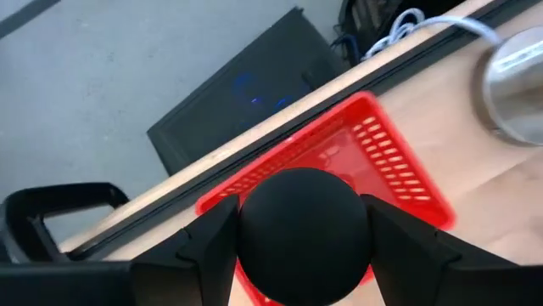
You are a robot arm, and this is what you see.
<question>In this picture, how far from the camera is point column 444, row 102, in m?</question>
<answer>roughly 0.241 metres</answer>
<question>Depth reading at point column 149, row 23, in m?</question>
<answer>roughly 1.129 metres</answer>
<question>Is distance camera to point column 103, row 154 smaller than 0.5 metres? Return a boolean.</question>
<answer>false</answer>
